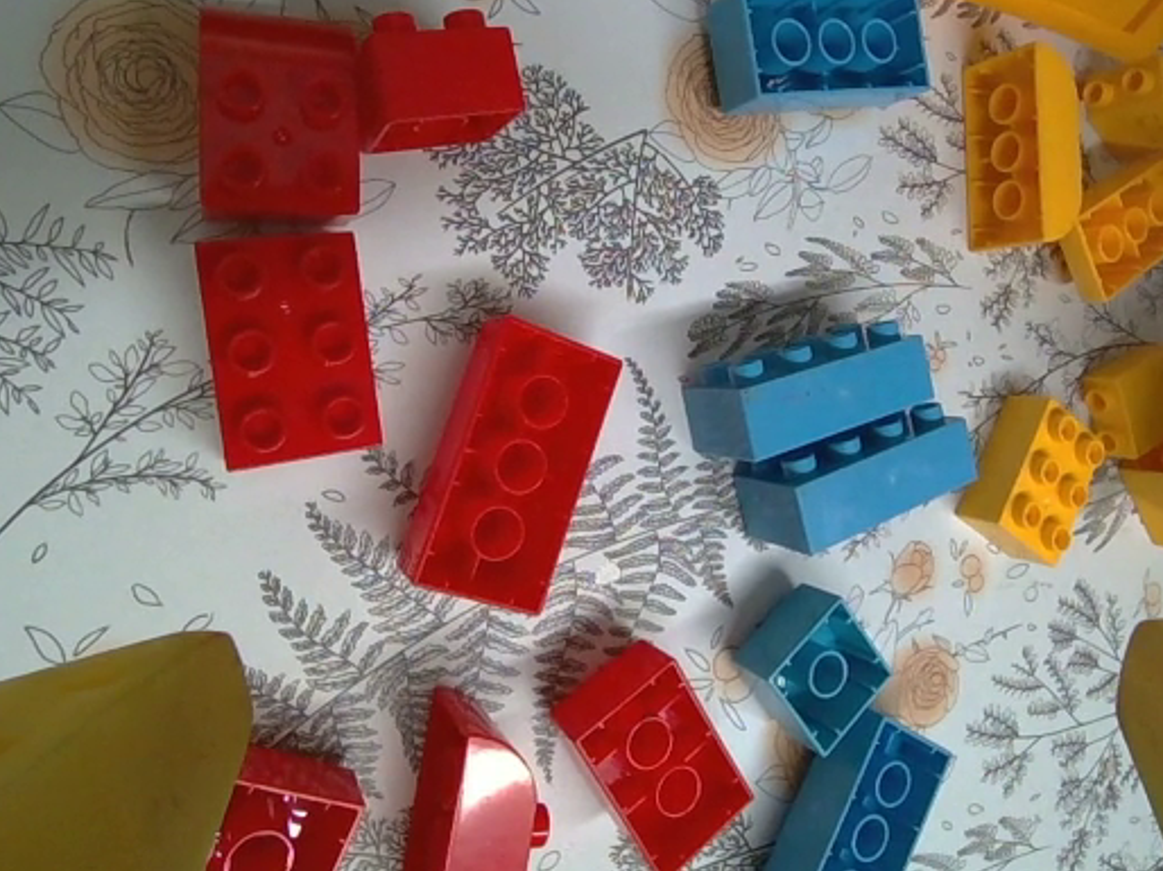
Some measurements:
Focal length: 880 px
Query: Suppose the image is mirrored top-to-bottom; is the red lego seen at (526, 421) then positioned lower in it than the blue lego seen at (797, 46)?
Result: no
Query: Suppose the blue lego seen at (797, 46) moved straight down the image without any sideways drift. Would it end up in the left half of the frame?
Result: no
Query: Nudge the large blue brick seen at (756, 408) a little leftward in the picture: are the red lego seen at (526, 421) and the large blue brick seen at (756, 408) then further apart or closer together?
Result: closer together
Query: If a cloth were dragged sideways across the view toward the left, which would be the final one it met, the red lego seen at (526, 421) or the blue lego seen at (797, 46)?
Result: the red lego
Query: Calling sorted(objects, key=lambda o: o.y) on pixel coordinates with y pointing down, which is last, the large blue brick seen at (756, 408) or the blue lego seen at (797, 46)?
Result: the large blue brick
